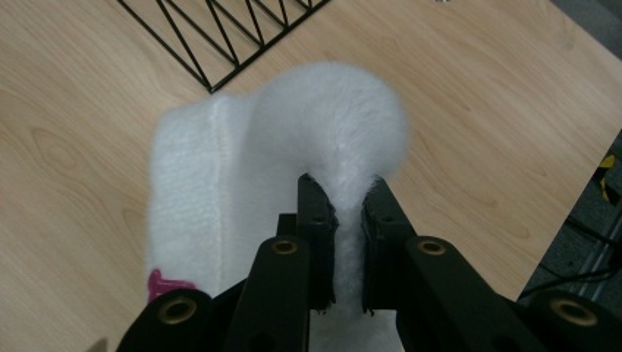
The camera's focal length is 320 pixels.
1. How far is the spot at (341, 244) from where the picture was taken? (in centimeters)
9.1 centimeters
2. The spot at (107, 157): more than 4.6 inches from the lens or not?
yep
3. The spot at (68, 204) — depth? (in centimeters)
24.4 centimeters
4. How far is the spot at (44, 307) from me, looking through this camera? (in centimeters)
22.7 centimeters
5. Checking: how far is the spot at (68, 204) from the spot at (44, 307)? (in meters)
0.074 meters
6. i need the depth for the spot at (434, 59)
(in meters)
0.320 meters
